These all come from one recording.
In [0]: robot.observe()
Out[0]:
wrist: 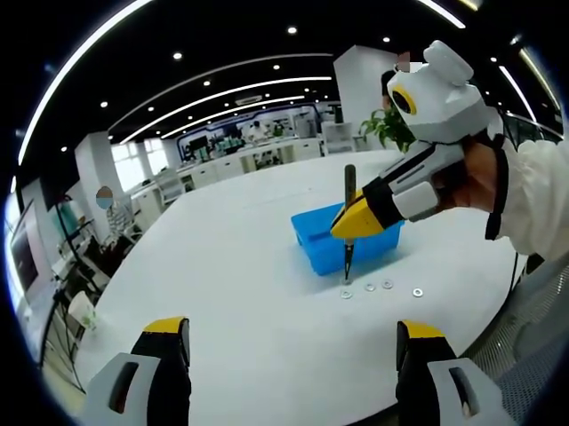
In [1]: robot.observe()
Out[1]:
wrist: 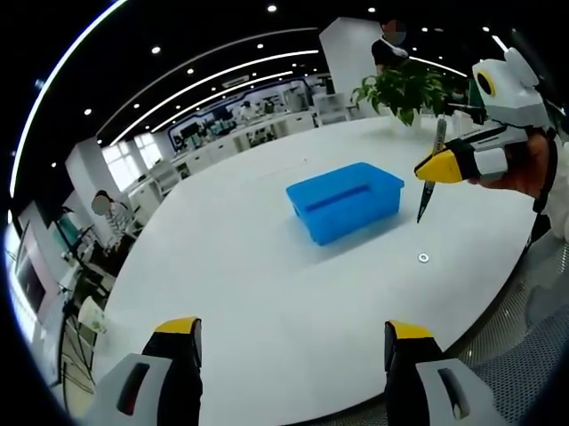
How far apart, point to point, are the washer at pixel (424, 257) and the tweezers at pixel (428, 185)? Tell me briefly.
~0.1m
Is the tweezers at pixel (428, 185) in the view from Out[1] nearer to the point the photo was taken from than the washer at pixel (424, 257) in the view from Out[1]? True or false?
true
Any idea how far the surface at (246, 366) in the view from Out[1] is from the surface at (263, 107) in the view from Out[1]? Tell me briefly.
approx 5.8m
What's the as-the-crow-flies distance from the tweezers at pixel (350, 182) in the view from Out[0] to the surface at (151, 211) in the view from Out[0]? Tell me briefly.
It's about 3.3m.
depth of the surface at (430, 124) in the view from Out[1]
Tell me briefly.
Estimated at 0.7m.
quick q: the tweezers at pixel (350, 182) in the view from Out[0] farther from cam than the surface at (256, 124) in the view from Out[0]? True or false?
false
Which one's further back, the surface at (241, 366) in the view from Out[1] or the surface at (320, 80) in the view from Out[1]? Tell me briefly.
The surface at (320, 80) in the view from Out[1] is the more distant one.
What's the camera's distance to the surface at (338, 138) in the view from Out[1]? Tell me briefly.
It's roughly 0.7m from the lens.
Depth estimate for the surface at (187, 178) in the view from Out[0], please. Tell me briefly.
The depth is 2.5m.
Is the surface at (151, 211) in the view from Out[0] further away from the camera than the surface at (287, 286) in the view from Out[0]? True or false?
true
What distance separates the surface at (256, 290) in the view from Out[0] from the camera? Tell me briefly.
About 0.3m from the camera.
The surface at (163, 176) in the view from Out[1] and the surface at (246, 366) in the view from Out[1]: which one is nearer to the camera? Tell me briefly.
The surface at (246, 366) in the view from Out[1] is closer to the camera.
